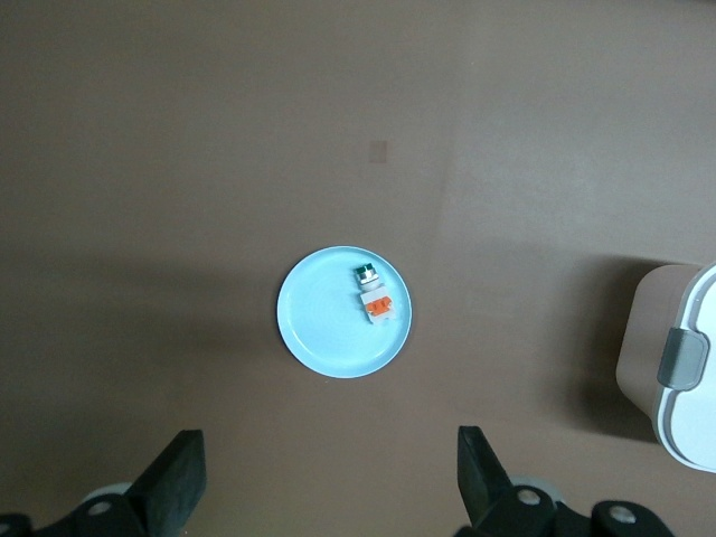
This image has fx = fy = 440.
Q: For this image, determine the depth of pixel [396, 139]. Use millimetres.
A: 577
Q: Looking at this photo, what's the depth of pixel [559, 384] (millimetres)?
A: 612
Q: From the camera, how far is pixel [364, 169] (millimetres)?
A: 584
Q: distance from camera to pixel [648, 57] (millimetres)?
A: 555
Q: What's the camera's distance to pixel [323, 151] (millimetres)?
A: 583
